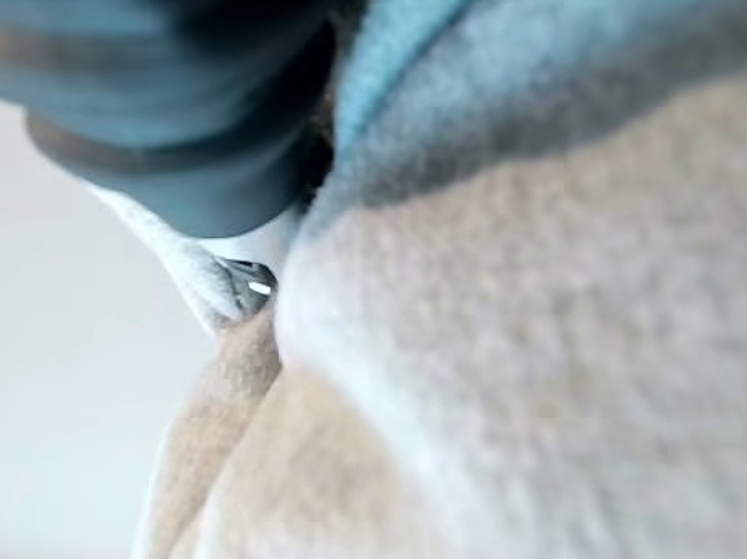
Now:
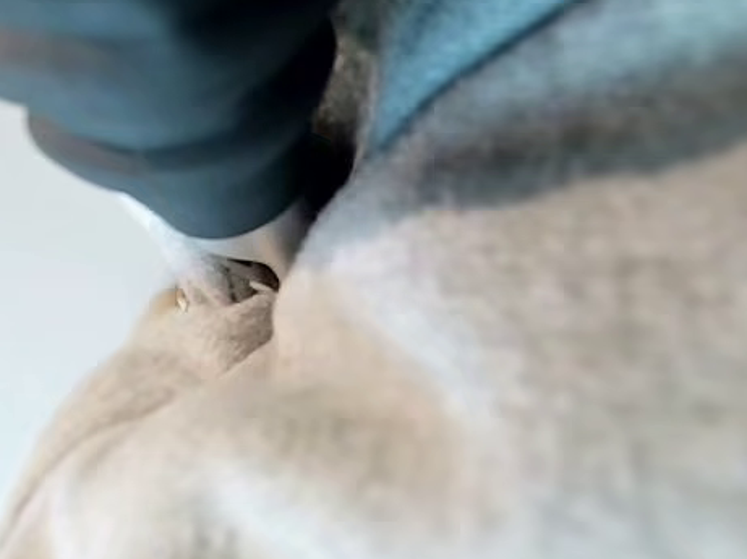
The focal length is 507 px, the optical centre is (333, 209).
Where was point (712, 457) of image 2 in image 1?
out of view
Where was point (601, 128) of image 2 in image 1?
moved
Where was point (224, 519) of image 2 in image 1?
out of view
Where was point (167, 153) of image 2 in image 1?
on the gripper
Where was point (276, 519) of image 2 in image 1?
out of view
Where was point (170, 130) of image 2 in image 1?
on the gripper
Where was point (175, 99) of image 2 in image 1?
on the gripper
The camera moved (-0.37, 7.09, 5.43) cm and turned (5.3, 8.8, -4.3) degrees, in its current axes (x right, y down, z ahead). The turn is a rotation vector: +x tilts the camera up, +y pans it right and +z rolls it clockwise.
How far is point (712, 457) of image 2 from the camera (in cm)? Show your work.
Same point in image 1: out of view, so can't triangulate
Depth by eye: about 4.8 cm
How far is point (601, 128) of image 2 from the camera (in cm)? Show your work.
Same point in image 1: it moved, so can't triangulate
Depth by eye: about 5.9 cm
